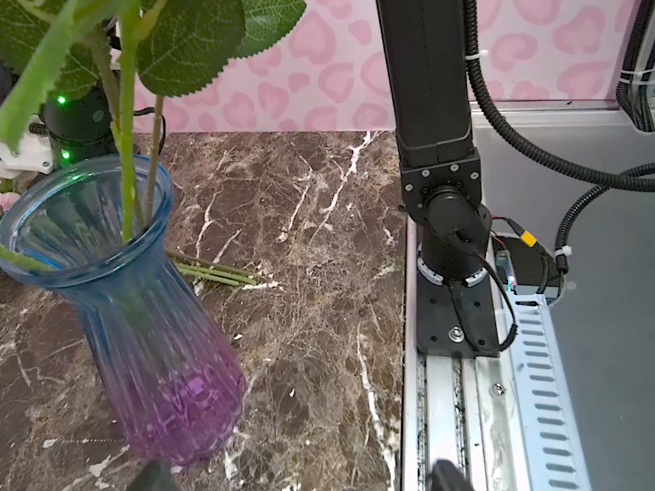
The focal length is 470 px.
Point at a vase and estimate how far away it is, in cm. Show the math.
Position in the image: (167, 363)
Opposite edges: (65, 168), (175, 463)
Span in the image = sqrt((175 - 65)**2 + (463 - 168)**2) = 315 px
Physical span ~ 22.0 cm
Depth = focal length * physical span / span in the image = 470 * 22.0 / 315 = 32.8 cm
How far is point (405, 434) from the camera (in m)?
0.373
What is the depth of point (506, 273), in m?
0.463
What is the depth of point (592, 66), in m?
0.636
